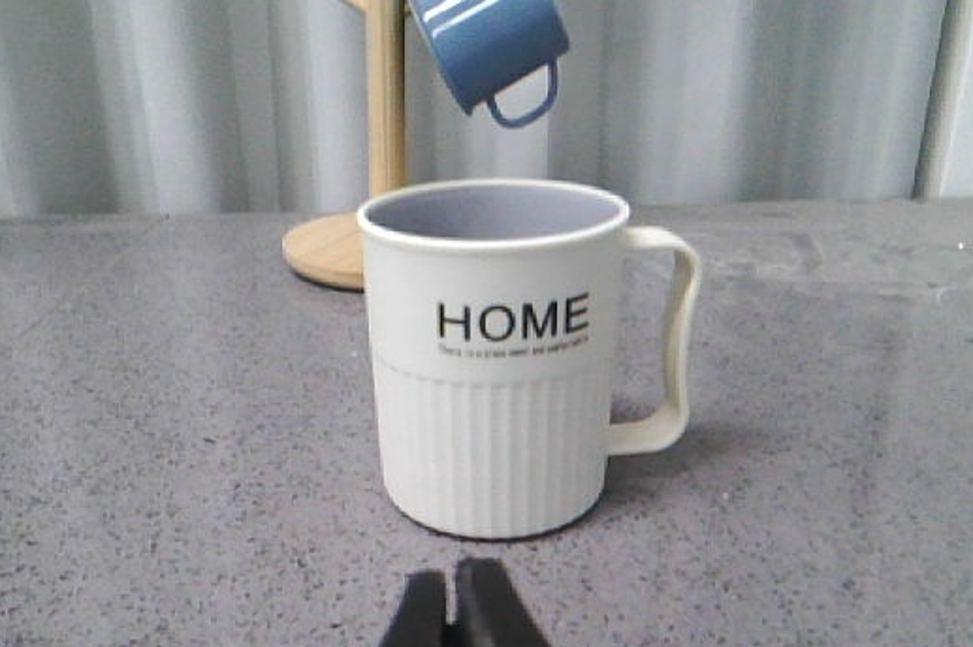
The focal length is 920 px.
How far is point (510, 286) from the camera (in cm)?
23.9
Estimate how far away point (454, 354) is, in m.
0.251
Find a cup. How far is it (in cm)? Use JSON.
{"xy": [494, 275], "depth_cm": 23.7}
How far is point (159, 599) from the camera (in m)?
0.258
